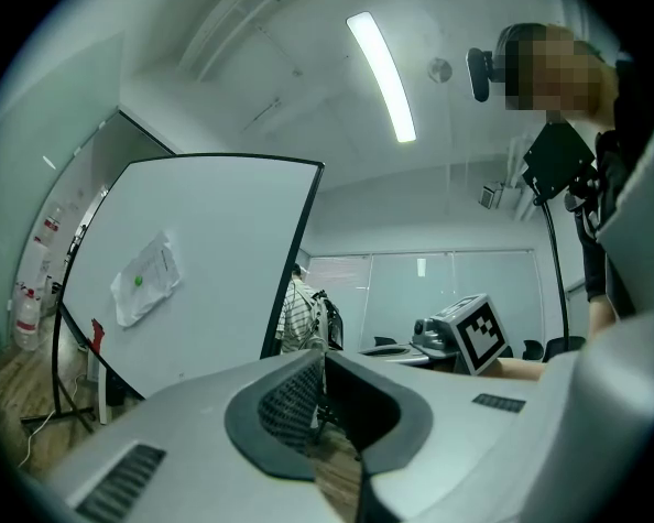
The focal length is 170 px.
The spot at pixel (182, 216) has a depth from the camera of 41.0cm.
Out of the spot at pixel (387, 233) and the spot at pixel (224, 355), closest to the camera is the spot at pixel (224, 355).
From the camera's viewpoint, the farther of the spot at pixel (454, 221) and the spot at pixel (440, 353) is the spot at pixel (454, 221).
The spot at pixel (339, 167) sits 269.3cm from the camera.
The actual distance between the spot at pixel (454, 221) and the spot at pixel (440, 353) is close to 257.8cm.
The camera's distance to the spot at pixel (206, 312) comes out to 32.8cm.
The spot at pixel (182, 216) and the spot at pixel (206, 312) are 32.0cm apart.
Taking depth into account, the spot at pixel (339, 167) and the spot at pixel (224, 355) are 305.4cm apart.
